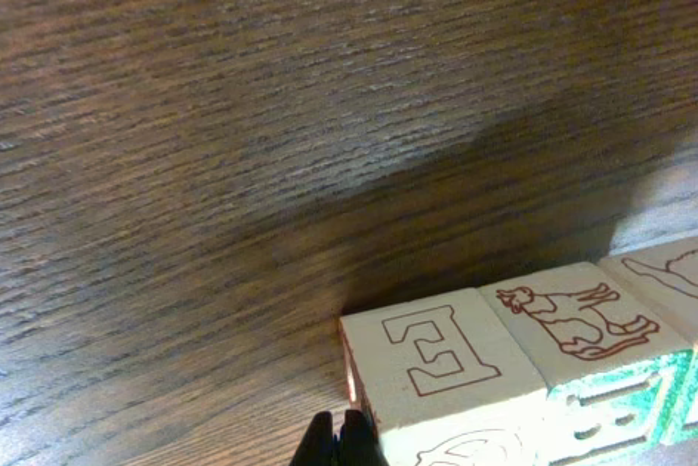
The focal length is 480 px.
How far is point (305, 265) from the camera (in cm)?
9.5
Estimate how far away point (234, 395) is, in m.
0.104
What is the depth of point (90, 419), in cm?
9.4
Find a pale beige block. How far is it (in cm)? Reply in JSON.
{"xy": [447, 383], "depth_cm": 8.5}
